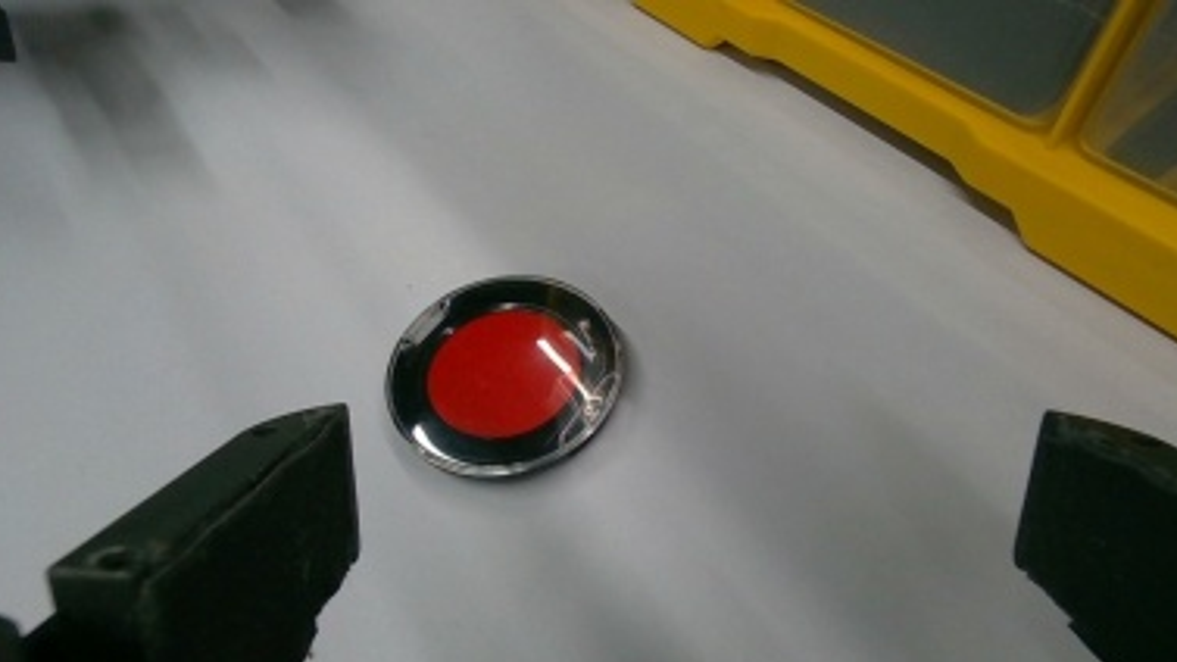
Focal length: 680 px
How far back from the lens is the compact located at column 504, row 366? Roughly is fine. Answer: Roughly 18 cm
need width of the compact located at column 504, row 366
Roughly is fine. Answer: Roughly 6 cm
